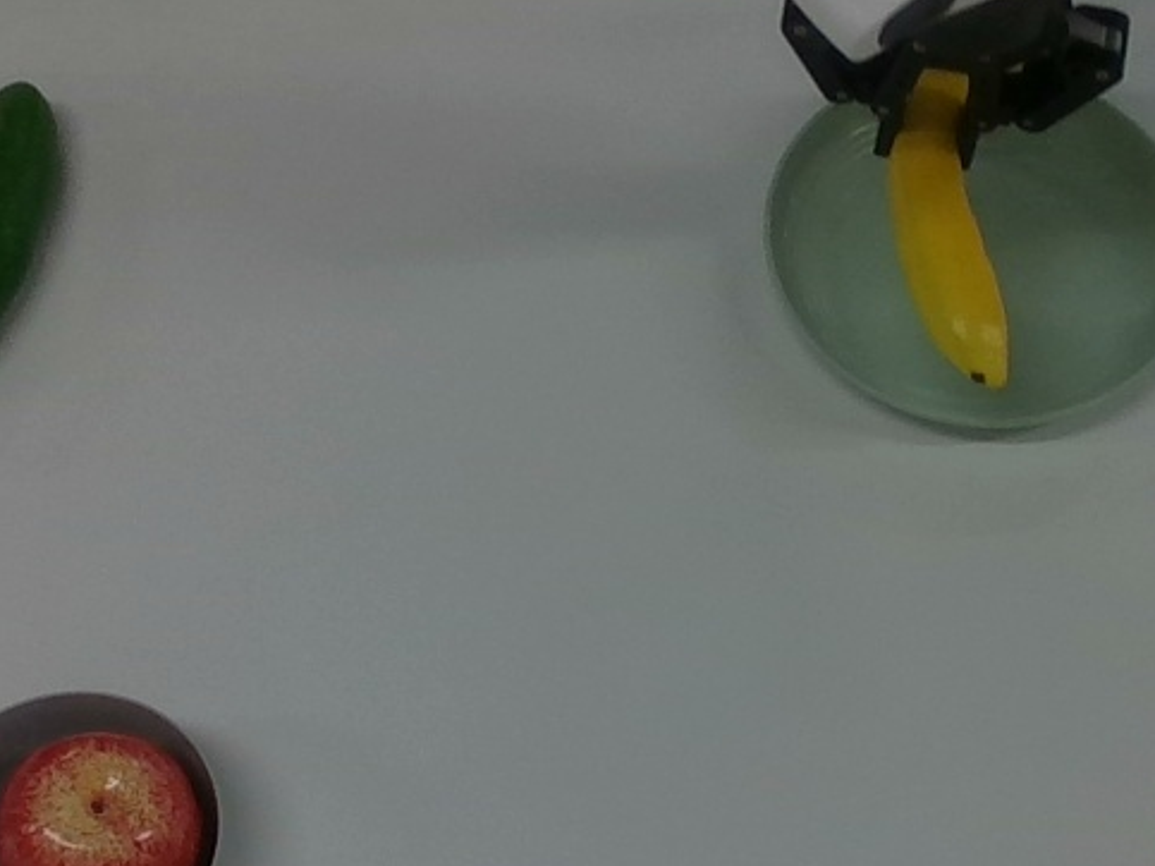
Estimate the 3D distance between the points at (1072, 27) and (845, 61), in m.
0.098
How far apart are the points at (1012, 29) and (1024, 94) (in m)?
0.096
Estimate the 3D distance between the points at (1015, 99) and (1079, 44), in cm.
4.8
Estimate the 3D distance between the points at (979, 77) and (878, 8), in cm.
14.4
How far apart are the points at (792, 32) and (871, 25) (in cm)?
13.5
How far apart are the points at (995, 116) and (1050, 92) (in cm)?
2.8
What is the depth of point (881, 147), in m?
0.912
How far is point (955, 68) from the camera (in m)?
0.845
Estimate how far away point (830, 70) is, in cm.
86.0
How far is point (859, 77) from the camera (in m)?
0.873
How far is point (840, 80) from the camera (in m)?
0.867
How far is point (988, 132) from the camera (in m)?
0.894
